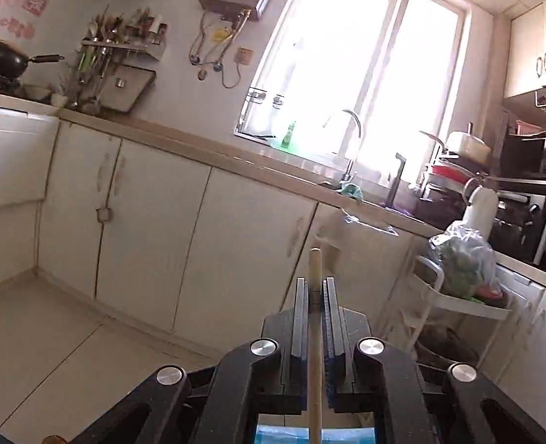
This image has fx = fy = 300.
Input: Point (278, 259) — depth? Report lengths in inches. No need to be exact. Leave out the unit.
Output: 40
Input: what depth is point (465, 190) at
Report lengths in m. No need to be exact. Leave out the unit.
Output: 1.07
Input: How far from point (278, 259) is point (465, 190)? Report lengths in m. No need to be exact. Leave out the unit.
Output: 0.82
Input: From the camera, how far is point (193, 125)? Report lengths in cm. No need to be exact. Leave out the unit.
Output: 146
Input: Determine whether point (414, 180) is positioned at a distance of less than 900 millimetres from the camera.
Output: no
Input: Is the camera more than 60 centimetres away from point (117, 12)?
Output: yes
